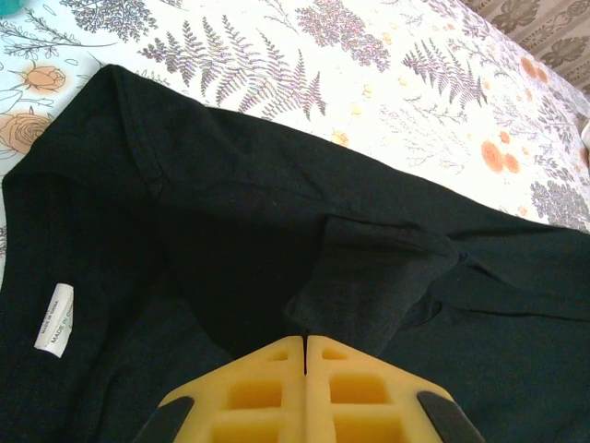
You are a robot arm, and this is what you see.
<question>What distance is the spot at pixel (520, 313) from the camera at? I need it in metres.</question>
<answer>about 0.35 metres</answer>
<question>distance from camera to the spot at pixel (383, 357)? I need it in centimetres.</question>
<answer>about 26 centimetres</answer>
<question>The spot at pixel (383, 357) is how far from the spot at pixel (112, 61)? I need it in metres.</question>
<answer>about 0.28 metres</answer>
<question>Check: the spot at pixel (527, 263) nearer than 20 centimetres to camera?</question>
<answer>no</answer>
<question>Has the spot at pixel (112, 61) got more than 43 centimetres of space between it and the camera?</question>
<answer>no</answer>
